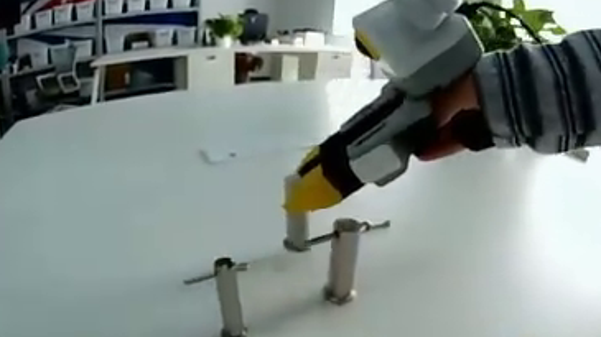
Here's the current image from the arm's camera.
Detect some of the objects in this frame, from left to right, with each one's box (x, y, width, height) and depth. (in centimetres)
- white storage bin: [72, 39, 22, 20]; 364.6 cm
- white storage bin: [153, 28, 22, 20]; 420.3 cm
- white storage bin: [176, 26, 20, 22]; 439.3 cm
- white cabinet: [176, 49, 58, 40]; 258.3 cm
- green potted plant: [206, 15, 38, 33]; 296.2 cm
- metal cylinder: [283, 174, 27, 78]; 29.9 cm
- metal cylinder: [324, 219, 38, 85]; 23.4 cm

